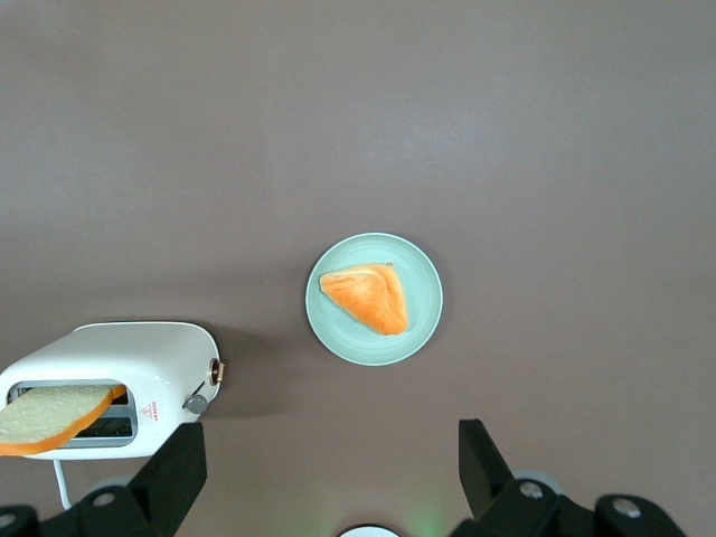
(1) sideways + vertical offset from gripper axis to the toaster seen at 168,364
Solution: 230 millimeters left and 109 millimeters down
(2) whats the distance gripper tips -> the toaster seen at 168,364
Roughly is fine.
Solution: approximately 439 millimeters
